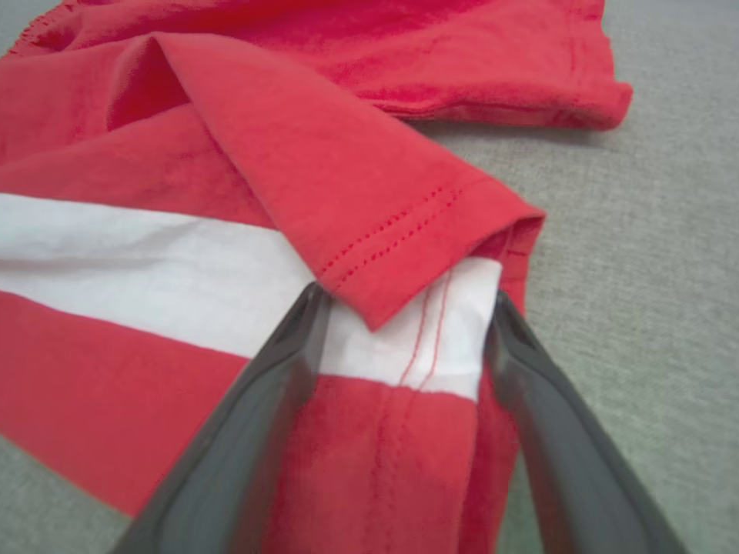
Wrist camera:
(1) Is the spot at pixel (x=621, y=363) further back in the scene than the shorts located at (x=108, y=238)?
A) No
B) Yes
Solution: A
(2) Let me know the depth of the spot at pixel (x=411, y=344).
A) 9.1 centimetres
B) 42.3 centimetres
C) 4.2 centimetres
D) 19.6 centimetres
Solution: A
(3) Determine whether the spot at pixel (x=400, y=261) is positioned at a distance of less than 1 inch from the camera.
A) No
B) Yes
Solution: A
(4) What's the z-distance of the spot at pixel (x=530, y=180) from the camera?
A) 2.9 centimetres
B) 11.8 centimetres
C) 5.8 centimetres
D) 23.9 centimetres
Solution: B
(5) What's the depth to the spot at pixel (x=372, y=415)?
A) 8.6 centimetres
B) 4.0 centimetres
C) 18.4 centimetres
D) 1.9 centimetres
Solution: A
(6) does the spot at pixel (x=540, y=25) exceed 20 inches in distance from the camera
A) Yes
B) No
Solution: B
